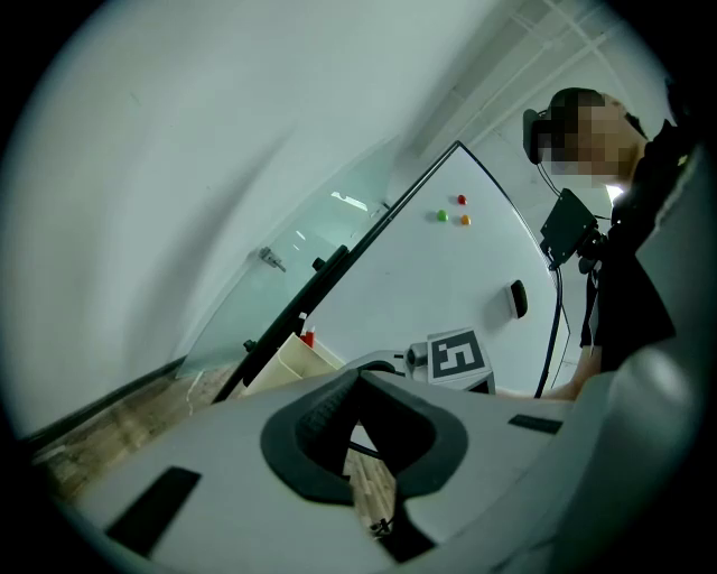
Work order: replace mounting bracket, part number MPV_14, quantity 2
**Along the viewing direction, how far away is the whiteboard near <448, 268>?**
0.352 meters

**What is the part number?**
MPV_14

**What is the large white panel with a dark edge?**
A whiteboard

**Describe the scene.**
A fisheye view from a gripper shows a tilted whiteboard with a few small coloured round items and a dark eraser-like object on it. A person in dark clothing wearing head-mounted gear stands on the right, near a square black-and-white marker. Pale walls and a strip of wood-look floor are also visible.

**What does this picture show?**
A wide-angle gripper view of a whiteboard in a pale room, with a person wearing headgear at the right.

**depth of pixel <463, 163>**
0.392 meters

